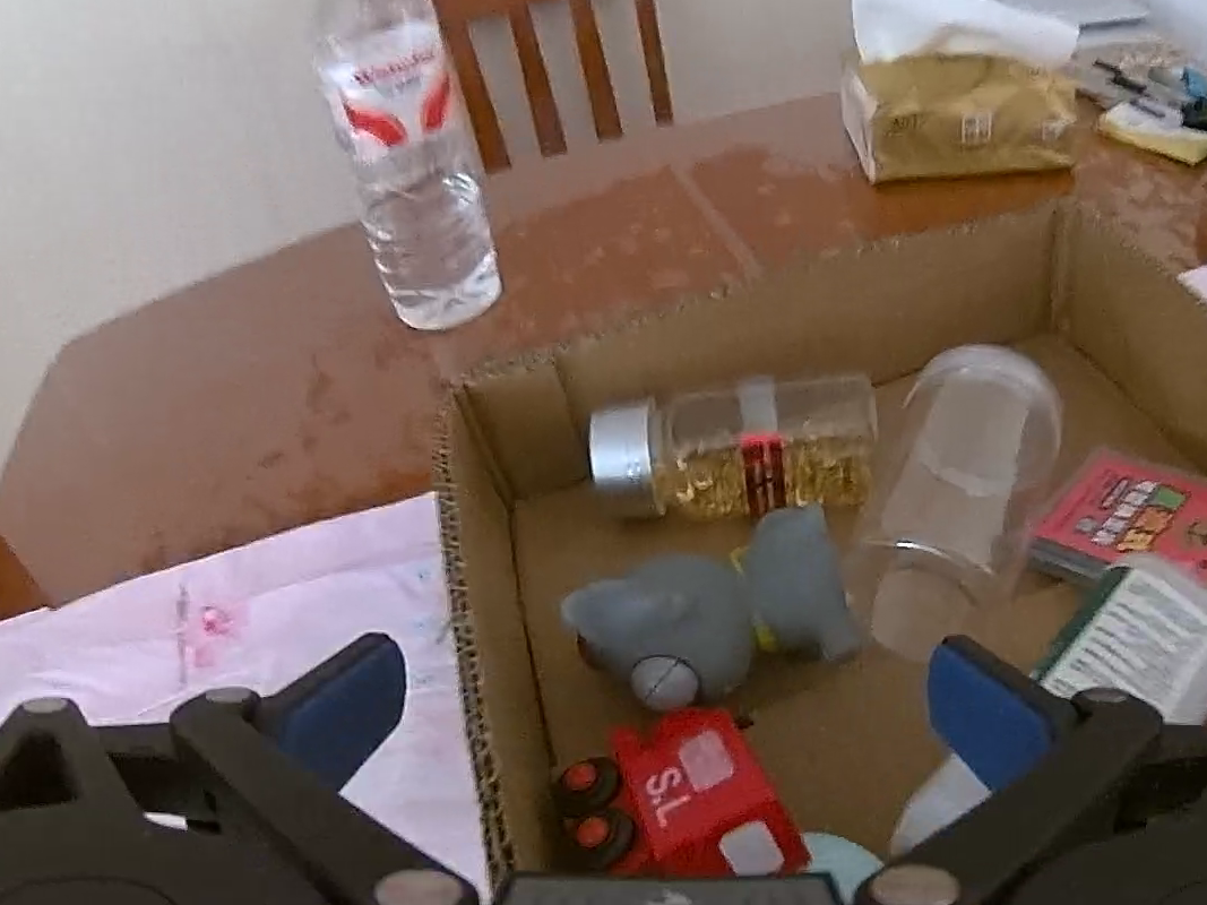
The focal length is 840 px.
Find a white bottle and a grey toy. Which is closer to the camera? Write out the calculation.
White bottle: pixel (384, 65), depth ~ 33.0 cm
Grey toy: pixel (679, 626), depth ~ 20.6 cm
Depths: 20.6 < 33.0
Answer: grey toy
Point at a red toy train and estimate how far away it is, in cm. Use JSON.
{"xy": [686, 804], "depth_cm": 17.1}
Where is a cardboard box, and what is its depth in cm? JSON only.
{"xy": [1157, 376], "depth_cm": 27.1}
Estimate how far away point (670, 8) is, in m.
1.096
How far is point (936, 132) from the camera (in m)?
0.436
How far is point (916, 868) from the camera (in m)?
0.062
